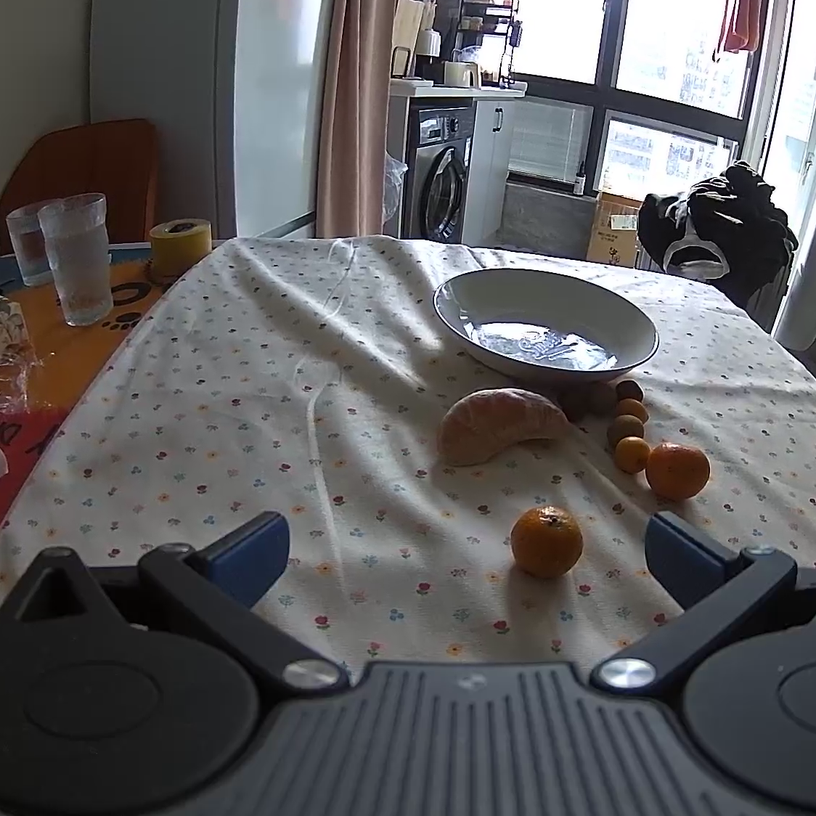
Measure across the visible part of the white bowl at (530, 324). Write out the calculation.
Physical span ≈ 20.1 cm
Opposite edges: (437, 313), (658, 342)
Span in the image = √((658 - 437)² + (342 - 313)²) = 223 px
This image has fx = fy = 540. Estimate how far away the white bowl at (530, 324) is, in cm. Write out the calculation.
Distance from the camera = focal length · physical span / span in the image = 540 · 20.1 / 223 = 48.7 cm
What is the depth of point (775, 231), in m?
1.218
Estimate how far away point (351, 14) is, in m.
1.109
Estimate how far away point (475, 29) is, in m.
2.519
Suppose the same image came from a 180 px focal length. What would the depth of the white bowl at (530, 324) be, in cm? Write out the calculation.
Distance from the camera = focal length · physical span / span in the image = 180 · 20.1 / 223 = 16.2 cm
